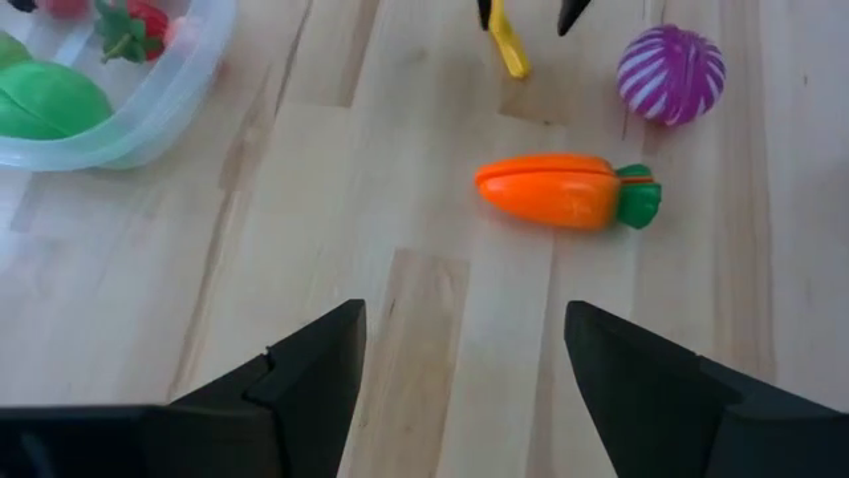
Input: How far should the jaws open to grab the pink ball, in centimetres? Return JSON.
Output: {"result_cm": 5.4}
Input: How far does the camera sit from the tupperware, in centimetres? Return JSON.
Output: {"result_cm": 20.8}
Input: Please estimate the real-world length of the orange toy carrot, taking its longest visible dimension. In centimetres, please. Return JSON.
Output: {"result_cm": 9.2}
Input: For a two-finger grasp, how wide is the orange toy carrot, in centimetres? Return JSON.
Output: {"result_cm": 3.7}
